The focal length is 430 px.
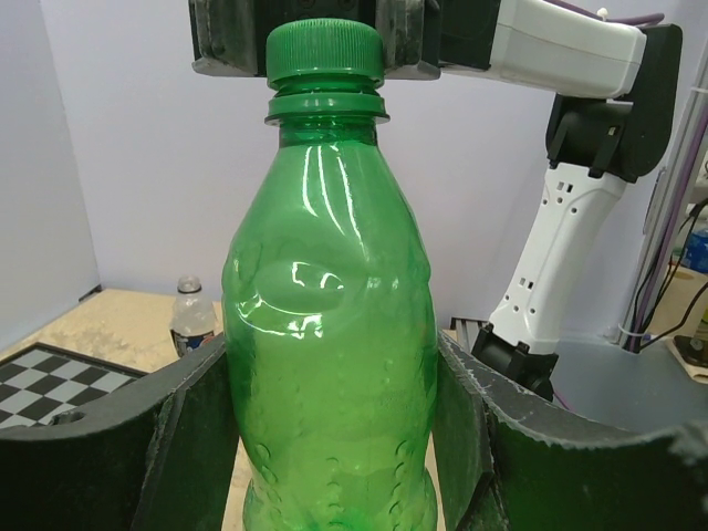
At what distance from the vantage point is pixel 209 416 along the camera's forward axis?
106mm

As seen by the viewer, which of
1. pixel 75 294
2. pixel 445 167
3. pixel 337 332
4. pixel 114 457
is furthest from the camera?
pixel 75 294

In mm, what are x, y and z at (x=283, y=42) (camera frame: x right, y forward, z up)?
(-18, 98, 52)

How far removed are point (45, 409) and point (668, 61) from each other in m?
0.75

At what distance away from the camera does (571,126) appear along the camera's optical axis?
41.4cm

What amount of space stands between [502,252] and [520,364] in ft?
1.10

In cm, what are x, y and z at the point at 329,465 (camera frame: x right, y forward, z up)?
(-0.8, 10.7, -4.9)

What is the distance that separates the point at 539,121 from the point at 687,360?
44.9cm

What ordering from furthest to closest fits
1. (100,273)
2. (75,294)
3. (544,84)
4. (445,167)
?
1. (100,273)
2. (75,294)
3. (445,167)
4. (544,84)

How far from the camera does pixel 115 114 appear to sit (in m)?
0.77

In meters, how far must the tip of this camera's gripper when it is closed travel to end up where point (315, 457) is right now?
0.05

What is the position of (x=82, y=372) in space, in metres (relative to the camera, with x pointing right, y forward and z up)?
(-0.384, 0.587, -0.142)

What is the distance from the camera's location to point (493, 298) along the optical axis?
78.0 centimetres

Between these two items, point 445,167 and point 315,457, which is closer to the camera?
point 315,457

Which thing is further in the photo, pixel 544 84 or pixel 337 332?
pixel 544 84

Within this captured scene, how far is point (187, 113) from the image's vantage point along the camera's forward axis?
2.443 ft

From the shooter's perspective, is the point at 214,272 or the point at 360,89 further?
the point at 214,272

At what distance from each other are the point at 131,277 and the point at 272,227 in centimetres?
90.8

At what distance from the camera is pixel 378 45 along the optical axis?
0.10 meters

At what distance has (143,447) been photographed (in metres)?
0.07

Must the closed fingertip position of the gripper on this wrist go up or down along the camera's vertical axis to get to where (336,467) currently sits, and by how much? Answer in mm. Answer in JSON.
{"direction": "down", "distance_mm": 25}

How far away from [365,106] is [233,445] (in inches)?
3.96

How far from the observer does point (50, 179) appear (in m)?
0.76

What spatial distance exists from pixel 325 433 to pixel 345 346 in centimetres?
2.3

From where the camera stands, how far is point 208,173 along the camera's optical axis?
0.78m

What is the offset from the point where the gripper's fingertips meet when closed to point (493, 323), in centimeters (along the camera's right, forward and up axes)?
(15.6, 33.2, -3.6)

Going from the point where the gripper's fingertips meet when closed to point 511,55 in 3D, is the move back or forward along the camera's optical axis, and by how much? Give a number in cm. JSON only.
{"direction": "forward", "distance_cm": 14.9}
